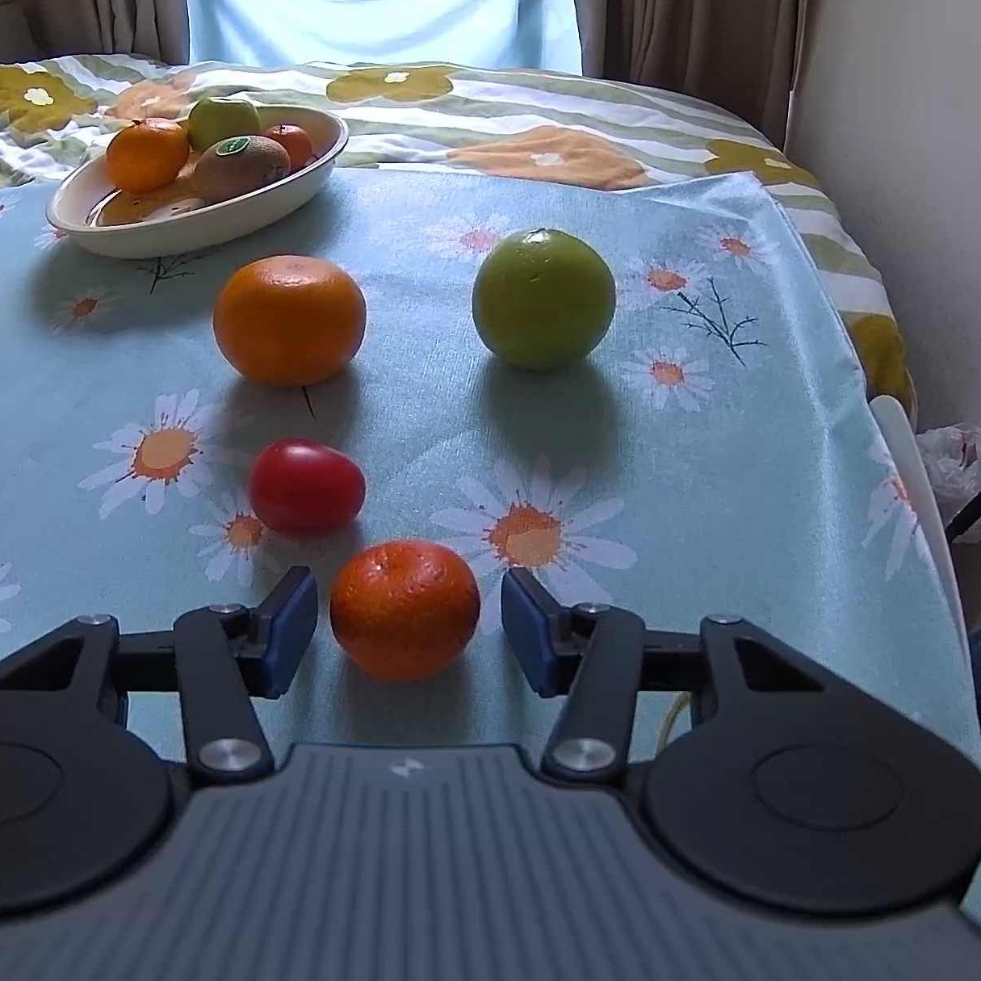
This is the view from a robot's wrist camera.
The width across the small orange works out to 3.3 cm.
